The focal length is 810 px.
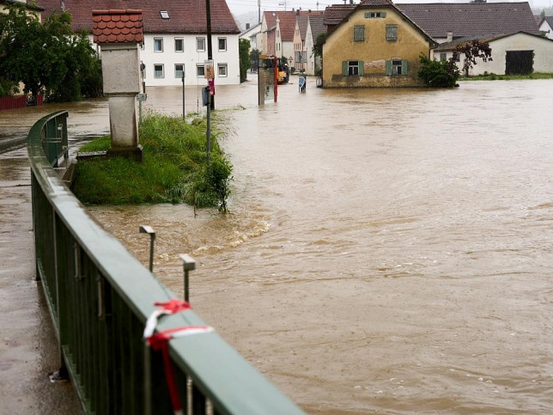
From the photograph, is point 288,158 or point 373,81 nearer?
point 288,158

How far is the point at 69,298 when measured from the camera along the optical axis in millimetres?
4026

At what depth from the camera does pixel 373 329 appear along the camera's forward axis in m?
7.66

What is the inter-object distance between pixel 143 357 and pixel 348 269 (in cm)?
788

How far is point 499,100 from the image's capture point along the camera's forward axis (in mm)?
42203

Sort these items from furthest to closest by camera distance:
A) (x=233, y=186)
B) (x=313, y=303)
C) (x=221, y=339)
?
(x=233, y=186)
(x=313, y=303)
(x=221, y=339)

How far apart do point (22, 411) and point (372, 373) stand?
3290 millimetres

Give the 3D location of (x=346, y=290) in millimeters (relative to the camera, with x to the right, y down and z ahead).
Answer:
(787, 937, 9057)

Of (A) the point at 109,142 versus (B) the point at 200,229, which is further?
(A) the point at 109,142

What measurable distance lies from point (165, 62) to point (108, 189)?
5823cm

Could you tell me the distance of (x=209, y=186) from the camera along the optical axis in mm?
13853

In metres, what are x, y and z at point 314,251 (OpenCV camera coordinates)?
(0.52, 0.60, 11.04)

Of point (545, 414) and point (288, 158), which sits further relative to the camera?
point (288, 158)

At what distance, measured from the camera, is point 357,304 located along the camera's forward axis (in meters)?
8.50

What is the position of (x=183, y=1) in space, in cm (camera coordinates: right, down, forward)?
(-826, -1828, 7145)

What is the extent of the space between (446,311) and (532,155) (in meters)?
13.4

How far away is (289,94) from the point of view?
52848 mm

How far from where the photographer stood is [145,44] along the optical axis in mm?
68096

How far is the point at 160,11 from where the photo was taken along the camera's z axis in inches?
2765

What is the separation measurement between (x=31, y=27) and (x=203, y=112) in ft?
35.5

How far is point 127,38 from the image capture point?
13.5 metres

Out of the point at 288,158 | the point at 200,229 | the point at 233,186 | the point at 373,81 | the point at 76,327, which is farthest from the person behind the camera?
the point at 373,81

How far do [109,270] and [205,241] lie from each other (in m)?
8.86
